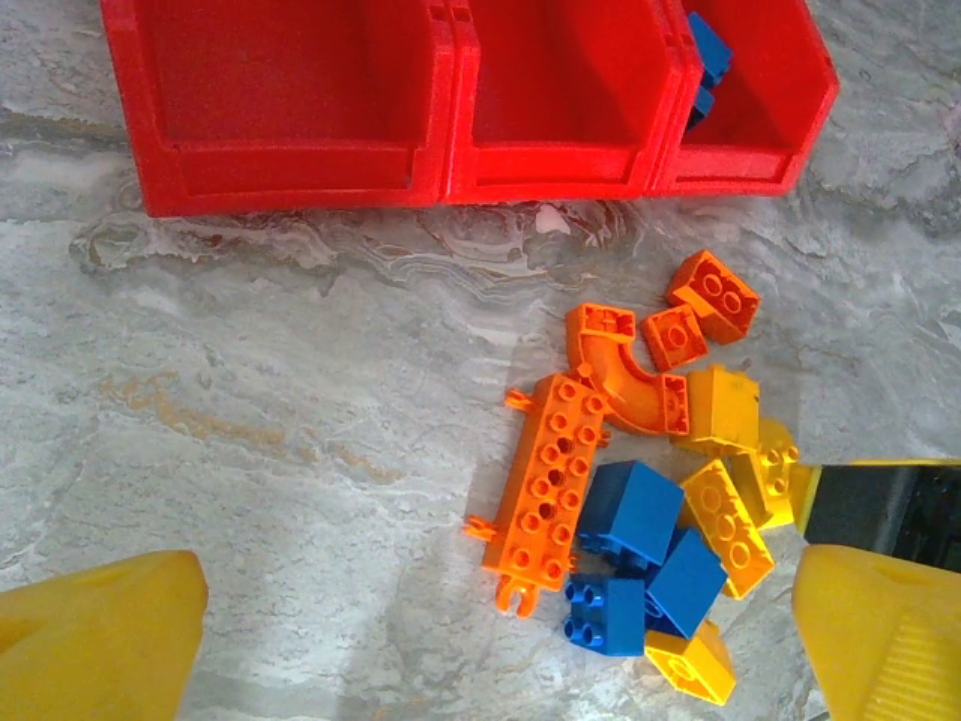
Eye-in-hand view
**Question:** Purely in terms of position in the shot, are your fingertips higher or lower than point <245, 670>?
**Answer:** higher

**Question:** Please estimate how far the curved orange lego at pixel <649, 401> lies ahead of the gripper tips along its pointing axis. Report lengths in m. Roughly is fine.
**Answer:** 0.20 m

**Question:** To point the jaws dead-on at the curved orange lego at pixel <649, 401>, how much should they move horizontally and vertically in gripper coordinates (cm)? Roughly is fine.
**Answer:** right: 8 cm / down: 8 cm

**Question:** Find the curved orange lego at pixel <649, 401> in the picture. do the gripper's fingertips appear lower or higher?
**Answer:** lower

